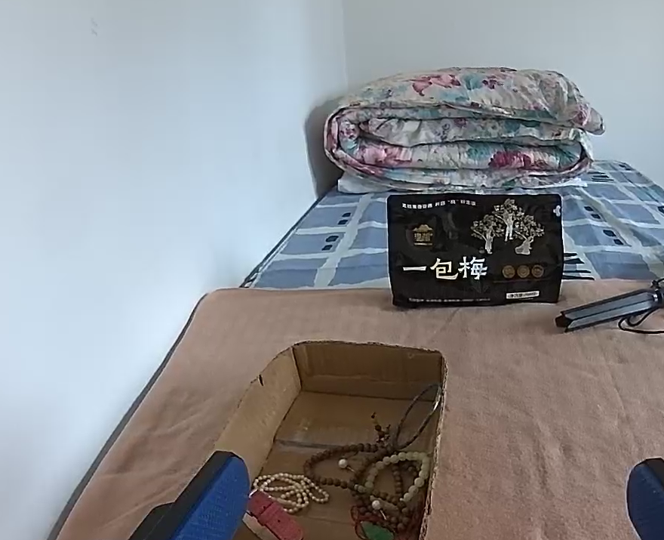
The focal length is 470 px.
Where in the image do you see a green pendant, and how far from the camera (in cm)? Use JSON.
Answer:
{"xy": [377, 535], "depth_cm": 30.9}

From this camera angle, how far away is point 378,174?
123.4 centimetres

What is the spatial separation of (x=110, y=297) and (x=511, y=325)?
1.653 ft

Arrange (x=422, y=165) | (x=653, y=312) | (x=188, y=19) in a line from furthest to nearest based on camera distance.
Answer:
(x=422, y=165)
(x=188, y=19)
(x=653, y=312)

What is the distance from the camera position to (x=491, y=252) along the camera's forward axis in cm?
59.3

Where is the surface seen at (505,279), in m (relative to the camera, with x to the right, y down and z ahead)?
(0.230, 0.011, 0.591)

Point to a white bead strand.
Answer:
[289, 493]

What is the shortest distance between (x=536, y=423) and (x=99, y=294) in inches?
19.64

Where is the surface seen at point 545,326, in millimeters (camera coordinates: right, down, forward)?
(269, 69, 543)

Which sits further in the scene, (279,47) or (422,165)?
(422,165)

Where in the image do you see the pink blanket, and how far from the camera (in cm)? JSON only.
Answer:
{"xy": [545, 455], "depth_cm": 35.6}

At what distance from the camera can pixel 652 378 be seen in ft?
1.358

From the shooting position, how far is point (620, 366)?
44.5cm

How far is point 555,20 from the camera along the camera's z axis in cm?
135.7

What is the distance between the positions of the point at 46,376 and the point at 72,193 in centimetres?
19.4

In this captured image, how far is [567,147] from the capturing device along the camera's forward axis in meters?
1.121

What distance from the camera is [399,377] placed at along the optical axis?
0.453 metres

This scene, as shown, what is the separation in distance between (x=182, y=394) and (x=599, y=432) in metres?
0.464

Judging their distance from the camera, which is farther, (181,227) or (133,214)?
(181,227)

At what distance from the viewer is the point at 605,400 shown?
0.401 metres
